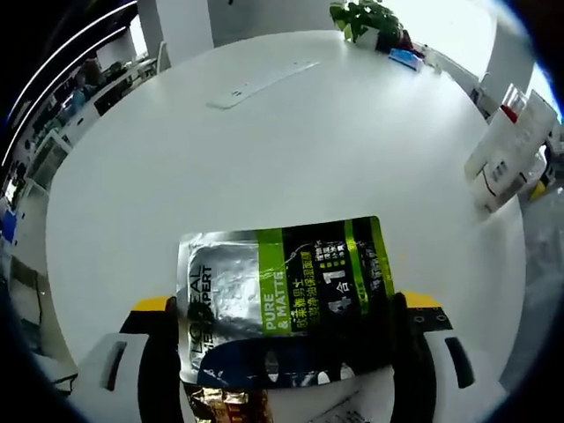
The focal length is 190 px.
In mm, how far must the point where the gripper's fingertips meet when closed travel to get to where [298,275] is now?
37

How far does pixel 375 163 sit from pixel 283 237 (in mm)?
129

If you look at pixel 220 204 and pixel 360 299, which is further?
pixel 220 204

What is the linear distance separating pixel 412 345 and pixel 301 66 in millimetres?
457

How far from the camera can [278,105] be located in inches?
8.80

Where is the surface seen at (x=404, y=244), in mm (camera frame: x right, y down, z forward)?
(95, 26, 127)

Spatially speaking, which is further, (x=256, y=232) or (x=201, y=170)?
(x=201, y=170)

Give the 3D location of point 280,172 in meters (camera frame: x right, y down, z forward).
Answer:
(-0.005, -0.035, 0.163)

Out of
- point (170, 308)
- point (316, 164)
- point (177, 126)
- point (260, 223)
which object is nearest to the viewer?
point (170, 308)

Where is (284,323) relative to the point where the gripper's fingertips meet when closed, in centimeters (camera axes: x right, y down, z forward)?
(0.1, 0.6, -4.2)

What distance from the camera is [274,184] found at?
0.156 meters

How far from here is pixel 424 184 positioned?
6.16 inches

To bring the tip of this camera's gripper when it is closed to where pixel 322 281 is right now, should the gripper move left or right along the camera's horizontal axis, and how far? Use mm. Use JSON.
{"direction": "right", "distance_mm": 21}

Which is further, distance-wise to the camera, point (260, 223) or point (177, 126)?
point (177, 126)

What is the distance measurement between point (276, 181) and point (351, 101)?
0.619 ft

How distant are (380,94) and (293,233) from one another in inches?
12.37

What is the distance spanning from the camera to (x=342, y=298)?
3.40 inches

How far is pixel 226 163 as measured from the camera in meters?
0.171

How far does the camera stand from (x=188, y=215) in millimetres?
143

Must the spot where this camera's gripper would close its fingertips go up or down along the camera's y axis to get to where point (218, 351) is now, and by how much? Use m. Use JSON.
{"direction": "down", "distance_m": 0.022}

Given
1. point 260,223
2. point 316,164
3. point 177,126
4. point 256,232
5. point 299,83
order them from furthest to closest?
point 299,83, point 177,126, point 316,164, point 260,223, point 256,232

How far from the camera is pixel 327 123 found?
200 mm

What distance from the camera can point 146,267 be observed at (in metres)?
0.119

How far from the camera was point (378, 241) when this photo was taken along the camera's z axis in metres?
0.101

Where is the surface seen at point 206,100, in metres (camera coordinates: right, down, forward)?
(-0.130, -0.180, 0.245)

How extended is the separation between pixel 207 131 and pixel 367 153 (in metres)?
0.187

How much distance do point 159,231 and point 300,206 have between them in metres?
0.124
